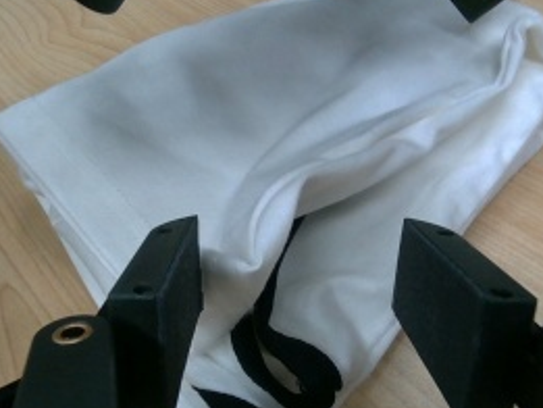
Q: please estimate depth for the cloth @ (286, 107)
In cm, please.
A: 18.0
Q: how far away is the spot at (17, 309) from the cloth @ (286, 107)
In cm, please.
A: 13.2
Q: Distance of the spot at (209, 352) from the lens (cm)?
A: 11.9
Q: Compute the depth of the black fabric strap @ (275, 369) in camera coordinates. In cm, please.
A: 11.6
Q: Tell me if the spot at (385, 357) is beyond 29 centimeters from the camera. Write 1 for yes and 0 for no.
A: 0
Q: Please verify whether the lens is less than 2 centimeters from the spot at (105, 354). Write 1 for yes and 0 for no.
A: 0
